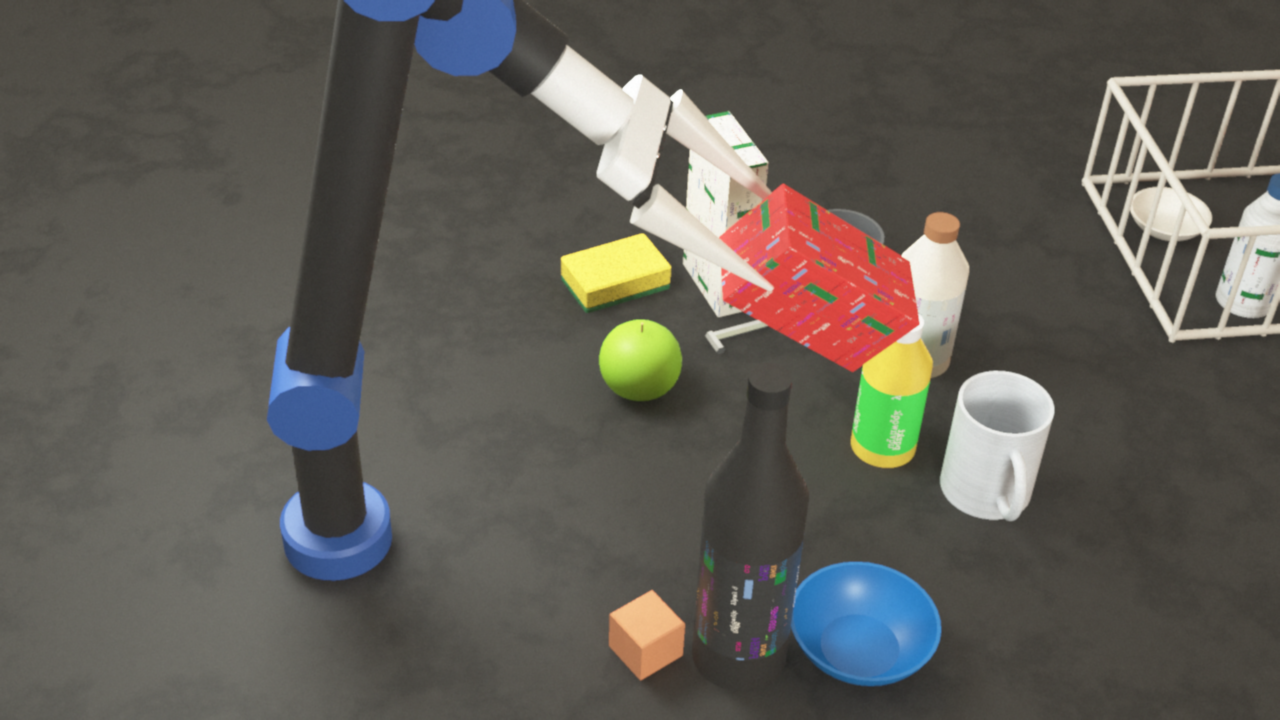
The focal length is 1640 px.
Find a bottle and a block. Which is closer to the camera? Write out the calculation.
Bottle: at (892, 402), depth ≈ 142.5 cm
Block: at (646, 634), depth ≈ 127.6 cm
Depths: 127.6 < 142.5
Answer: block
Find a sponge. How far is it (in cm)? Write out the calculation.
Location: (615, 273)
Edge pixels: (567, 287), (663, 258)
Size in pixels = √((663 − 567)² + (287 − 258)²) = 100 px
True size ≈ 10.2 cm
Depth = focal length × true size ÷ size in pixels = 1640 × 10.2 ÷ 100 = 167.3 cm
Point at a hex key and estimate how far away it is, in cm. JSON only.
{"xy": [731, 333], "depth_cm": 160.0}
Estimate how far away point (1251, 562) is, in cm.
140.7
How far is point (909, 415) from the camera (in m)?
1.438
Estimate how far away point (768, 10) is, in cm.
207.4
